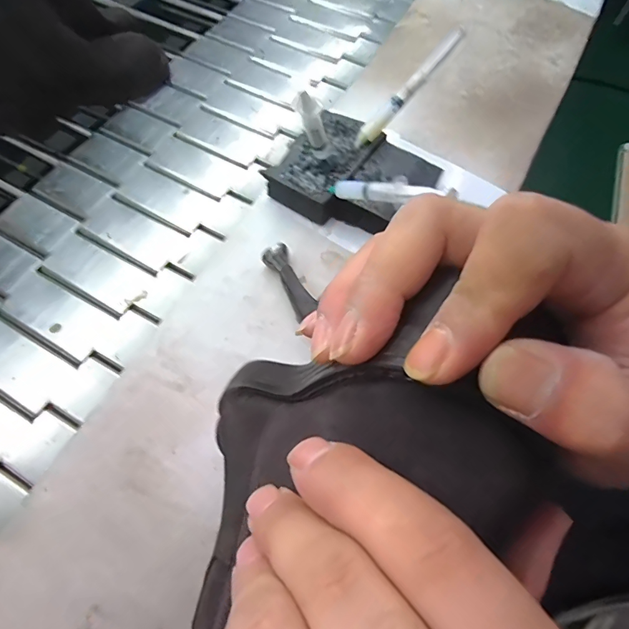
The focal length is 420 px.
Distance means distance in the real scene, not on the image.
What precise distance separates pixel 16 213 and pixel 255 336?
0.368 meters

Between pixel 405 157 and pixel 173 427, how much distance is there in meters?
0.361

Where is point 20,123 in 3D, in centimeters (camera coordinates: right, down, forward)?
(-40.9, -26.7, 58.3)

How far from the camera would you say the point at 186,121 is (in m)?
0.595

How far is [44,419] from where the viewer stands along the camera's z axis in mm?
410

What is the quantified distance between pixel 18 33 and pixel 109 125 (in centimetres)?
13.2

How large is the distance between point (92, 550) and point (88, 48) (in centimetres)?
60.7

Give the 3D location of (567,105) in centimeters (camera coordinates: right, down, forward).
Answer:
(84.3, -69.6, 139.4)

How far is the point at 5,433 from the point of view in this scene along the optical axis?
40.3cm

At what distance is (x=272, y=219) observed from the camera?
0.452m

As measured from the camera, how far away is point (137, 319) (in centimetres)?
45.8

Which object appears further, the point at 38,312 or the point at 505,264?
the point at 38,312

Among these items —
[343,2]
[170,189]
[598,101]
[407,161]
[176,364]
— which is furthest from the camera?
[598,101]

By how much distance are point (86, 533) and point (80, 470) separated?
4.8cm

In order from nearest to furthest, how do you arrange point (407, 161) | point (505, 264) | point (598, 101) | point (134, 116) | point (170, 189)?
point (505, 264) < point (407, 161) < point (170, 189) < point (134, 116) < point (598, 101)

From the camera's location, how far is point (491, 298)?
0.104 meters

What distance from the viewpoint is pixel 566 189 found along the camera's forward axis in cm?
152.0

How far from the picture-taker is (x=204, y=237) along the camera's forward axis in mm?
507

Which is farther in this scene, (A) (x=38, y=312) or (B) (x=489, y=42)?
(B) (x=489, y=42)

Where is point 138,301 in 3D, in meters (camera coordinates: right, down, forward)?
(-0.196, -0.015, 0.467)

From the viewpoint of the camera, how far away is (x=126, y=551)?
0.317 metres

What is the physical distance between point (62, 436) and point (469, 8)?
0.777 metres

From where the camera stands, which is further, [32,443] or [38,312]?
[38,312]
